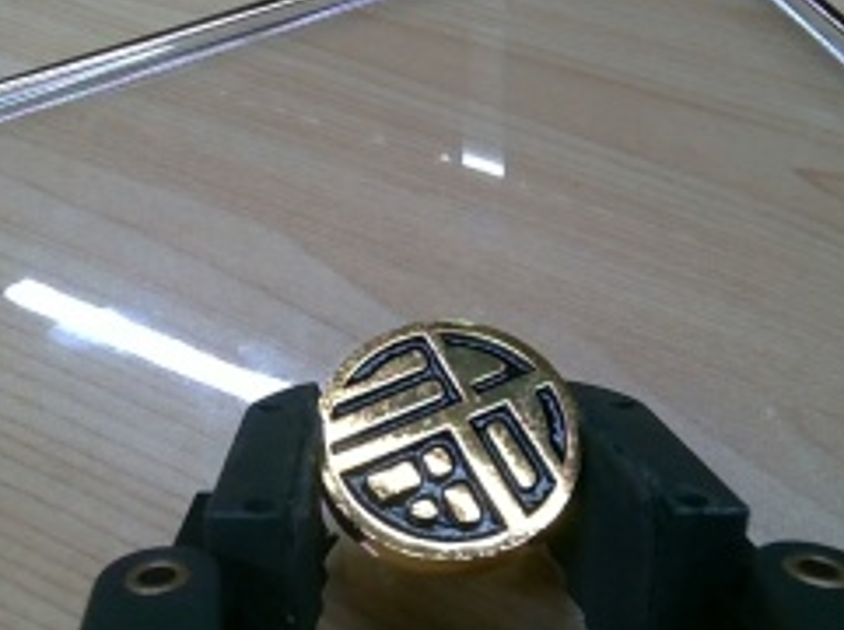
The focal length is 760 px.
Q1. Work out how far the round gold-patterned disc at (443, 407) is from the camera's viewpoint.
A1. ~3 inches.

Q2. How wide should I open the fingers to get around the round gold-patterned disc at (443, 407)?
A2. ~1 inch.

